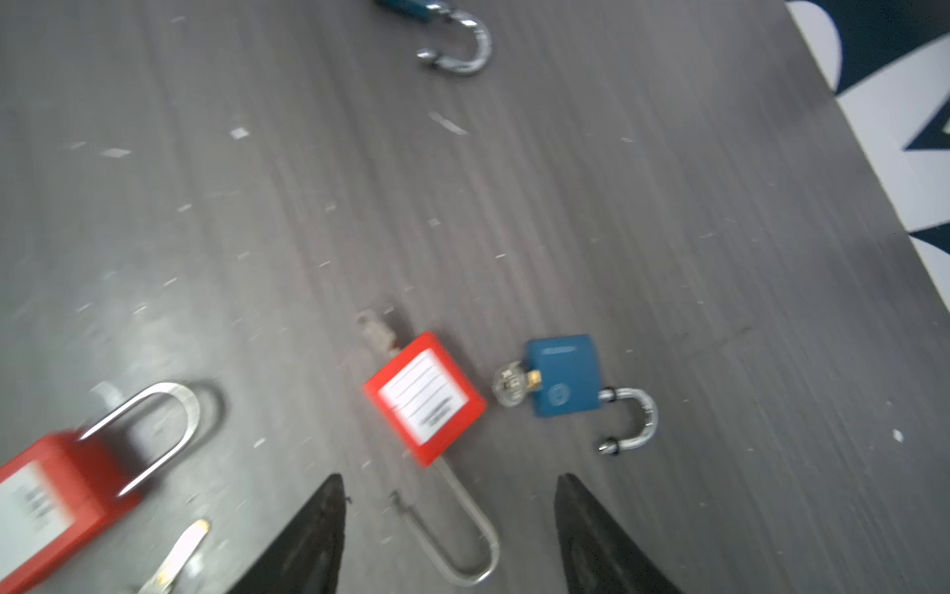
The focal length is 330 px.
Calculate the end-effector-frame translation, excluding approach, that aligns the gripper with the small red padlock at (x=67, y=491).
0.145 m left, 0.030 m down

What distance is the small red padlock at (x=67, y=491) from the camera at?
0.125 m

